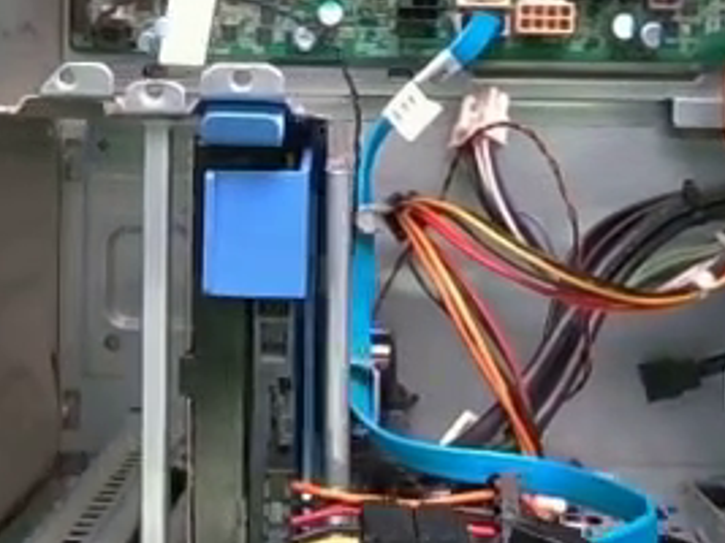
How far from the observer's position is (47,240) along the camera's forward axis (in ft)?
1.190

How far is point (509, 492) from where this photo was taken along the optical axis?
23.0 centimetres

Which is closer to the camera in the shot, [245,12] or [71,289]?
[245,12]

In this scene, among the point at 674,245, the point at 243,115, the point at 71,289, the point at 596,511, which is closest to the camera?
the point at 243,115

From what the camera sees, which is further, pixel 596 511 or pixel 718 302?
pixel 718 302

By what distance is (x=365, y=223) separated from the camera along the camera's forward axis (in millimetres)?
304

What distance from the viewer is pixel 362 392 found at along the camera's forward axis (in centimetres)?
29.8

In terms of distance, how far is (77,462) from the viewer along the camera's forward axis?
0.381m

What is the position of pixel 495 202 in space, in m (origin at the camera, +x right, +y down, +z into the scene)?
(0.043, -0.023, 0.348)

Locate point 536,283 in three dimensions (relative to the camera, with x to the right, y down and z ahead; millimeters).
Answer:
(49, 3, 306)

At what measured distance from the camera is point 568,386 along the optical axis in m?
0.323

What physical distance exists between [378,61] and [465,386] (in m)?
0.119

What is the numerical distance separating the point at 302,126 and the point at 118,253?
0.566 ft

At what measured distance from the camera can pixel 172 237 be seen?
231 mm

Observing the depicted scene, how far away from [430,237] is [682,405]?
128 millimetres

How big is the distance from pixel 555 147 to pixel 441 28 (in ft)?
0.191

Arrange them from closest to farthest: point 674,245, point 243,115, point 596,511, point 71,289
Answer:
point 243,115, point 596,511, point 674,245, point 71,289

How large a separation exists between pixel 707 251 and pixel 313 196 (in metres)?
0.163

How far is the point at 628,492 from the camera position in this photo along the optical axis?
0.239m

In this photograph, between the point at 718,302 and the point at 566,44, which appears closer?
the point at 566,44

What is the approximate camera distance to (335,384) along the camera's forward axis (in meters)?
0.239

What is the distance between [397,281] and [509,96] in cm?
7.5

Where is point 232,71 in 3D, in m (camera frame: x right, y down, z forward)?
(-0.027, -0.041, 0.218)
